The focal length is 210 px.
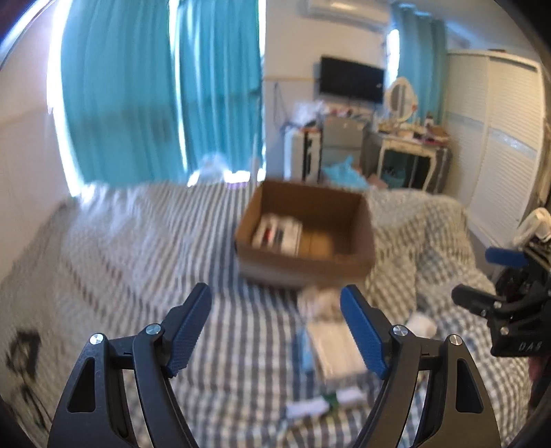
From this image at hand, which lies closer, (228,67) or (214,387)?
(214,387)

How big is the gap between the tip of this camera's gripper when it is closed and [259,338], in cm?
18.8

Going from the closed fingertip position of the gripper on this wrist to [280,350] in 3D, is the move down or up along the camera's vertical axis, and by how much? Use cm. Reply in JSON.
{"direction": "down", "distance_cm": 13.0}

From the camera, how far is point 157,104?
1.435 metres

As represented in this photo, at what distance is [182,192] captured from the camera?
1.951 ft

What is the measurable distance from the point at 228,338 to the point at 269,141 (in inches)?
83.92

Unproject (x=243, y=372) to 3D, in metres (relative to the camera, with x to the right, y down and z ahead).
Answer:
(-0.041, 0.188, 0.237)

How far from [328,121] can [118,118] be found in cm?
165.7

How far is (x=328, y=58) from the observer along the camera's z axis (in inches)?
58.65

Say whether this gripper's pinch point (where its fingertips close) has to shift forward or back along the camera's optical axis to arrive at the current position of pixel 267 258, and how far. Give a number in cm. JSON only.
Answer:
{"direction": "forward", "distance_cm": 17.8}

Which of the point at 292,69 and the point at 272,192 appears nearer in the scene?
the point at 272,192

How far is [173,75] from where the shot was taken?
155.9cm

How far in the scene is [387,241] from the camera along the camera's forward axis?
16.85 inches

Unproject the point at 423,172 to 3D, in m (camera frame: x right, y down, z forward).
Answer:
(1.719, -0.686, 1.934)

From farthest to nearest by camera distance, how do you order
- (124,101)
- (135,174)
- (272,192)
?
(135,174), (124,101), (272,192)

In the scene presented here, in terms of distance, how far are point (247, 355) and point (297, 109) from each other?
6.862 ft

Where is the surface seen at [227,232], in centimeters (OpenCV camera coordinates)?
(-10.0, 0.2, 45.3)

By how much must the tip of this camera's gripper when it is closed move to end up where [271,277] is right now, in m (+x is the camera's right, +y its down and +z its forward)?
(-0.003, 0.038, 0.205)

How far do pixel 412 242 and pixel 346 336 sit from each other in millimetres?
291

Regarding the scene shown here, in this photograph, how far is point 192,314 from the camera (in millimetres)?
85

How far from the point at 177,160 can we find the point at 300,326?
2.179m

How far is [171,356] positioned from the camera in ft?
0.201

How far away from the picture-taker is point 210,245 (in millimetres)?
424

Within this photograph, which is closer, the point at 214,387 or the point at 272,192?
the point at 214,387

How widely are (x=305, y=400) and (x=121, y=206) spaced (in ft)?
2.235

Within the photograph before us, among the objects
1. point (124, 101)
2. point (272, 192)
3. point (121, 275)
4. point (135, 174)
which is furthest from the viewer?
point (135, 174)

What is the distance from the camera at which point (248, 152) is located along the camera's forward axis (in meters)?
2.227
